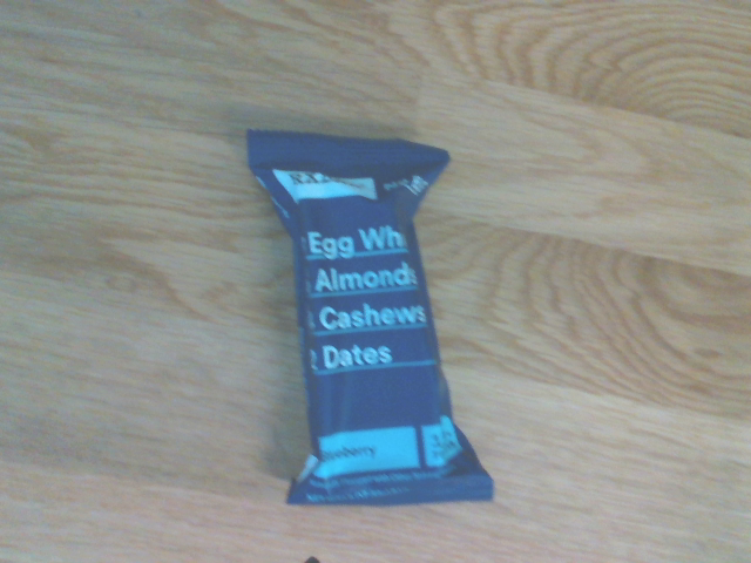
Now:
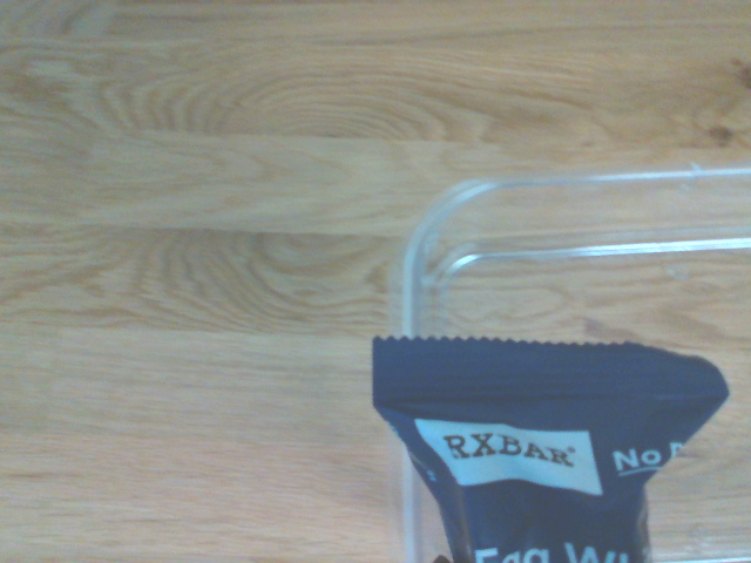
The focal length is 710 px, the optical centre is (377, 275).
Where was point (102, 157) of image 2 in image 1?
[434, 111]
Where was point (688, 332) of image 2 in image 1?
out of view
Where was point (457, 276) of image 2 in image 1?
out of view
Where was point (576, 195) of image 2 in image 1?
out of view
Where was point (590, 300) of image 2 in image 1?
out of view
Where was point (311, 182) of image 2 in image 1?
[713, 193]
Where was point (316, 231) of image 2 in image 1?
[721, 264]
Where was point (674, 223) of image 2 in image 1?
out of view
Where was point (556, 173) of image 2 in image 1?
out of view
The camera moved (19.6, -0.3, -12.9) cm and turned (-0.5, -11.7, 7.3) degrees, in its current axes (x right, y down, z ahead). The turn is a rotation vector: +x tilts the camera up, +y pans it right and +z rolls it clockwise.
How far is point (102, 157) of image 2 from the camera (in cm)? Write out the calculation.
Same point in image 1: (434, 111)
Lens distortion: small
Without the rotation = (434, 111) rotated by (0.5, 11.7, -7.3) degrees = (561, 83)
Parallax in x = 561 − 102 = 459 px
Pixels from centre = 561 − 377 = 184 px
Depth = (focal length × move right − pixels from centre × move ahead) / parallax = (710 × 19.6 − 184 × (-12.9)) / 459 = (13916 − (-2373.6)) / 459 = 16289.6 / 459 = 35.5 cm
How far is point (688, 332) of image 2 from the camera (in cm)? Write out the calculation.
Same point in image 1: out of view, so can't triangulate
Estimated depth ≈ 33.9 cm
